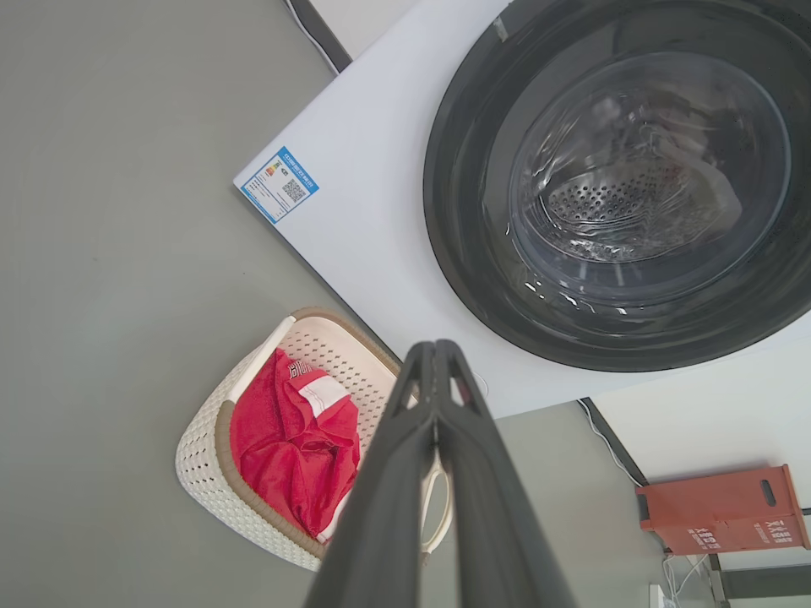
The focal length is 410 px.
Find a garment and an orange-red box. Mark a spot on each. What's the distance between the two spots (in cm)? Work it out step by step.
Garment: at (296, 415), depth ≈ 49.6 cm
Orange-red box: at (732, 512), depth ≈ 177.6 cm
Gap across the image ≈ 162.9 cm
Depth gap = 177.6 - 49.6 = 128.0 cm
Total distance = sqrt(gap across the image^2 + depth gap^2) = sqrt(162.9^2 + 128.0^2) = 207.2 cm
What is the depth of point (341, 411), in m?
0.543
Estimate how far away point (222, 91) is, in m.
0.722
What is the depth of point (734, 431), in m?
1.636
